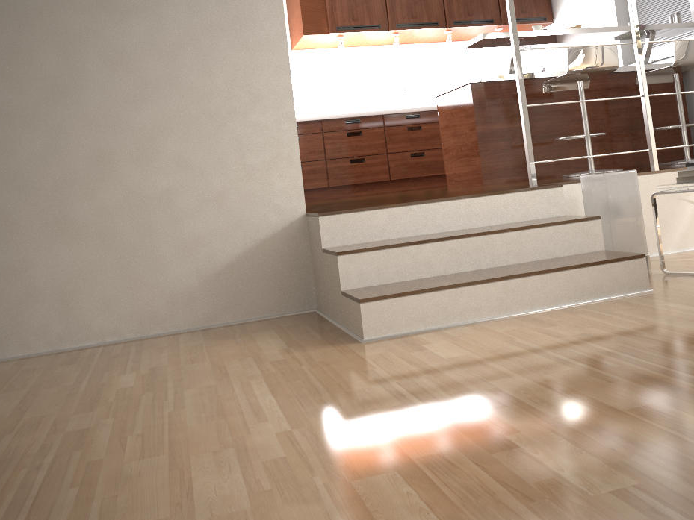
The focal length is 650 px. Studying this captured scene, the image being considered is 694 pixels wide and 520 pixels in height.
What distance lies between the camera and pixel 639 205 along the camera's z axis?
3.16 metres

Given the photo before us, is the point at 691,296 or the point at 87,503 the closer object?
the point at 87,503

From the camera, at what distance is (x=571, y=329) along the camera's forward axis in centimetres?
224

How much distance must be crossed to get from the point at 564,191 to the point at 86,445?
261cm

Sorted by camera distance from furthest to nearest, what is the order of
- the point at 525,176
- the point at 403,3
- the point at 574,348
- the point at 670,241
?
the point at 403,3 → the point at 525,176 → the point at 670,241 → the point at 574,348

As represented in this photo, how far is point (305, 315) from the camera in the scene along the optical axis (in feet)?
9.90

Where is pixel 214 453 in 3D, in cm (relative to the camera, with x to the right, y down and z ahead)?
(-29, 42, 152)

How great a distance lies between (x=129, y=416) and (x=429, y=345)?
951 millimetres

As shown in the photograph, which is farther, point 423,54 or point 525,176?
point 423,54

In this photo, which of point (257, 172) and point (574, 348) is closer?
point (574, 348)

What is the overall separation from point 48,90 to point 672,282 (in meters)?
2.77

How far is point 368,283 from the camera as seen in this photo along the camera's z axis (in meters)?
2.64

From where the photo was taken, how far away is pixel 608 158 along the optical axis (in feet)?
16.2

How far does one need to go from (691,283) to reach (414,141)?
3.84 m

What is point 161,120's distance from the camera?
2.85 metres

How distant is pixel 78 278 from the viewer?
2816 millimetres

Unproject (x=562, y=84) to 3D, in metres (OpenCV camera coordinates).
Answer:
(1.54, -1.24, 4.55)

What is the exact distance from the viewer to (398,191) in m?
6.33

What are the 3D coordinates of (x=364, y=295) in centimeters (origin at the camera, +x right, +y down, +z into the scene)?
(6, 12, 245)

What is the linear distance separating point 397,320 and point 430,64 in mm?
5170

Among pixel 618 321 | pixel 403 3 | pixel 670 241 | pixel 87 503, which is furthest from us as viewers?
pixel 403 3

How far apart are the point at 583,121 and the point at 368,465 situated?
12.1 ft

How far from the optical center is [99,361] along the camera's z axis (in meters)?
2.55
